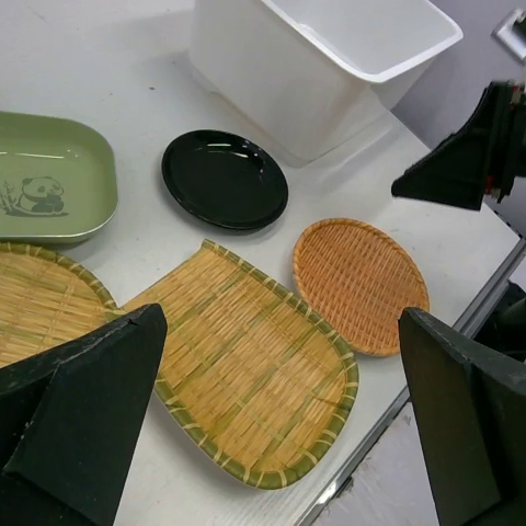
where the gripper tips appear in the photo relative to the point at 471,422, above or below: Above.
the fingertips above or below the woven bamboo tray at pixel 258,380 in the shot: Above.
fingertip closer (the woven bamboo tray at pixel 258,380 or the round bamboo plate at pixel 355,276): The woven bamboo tray.
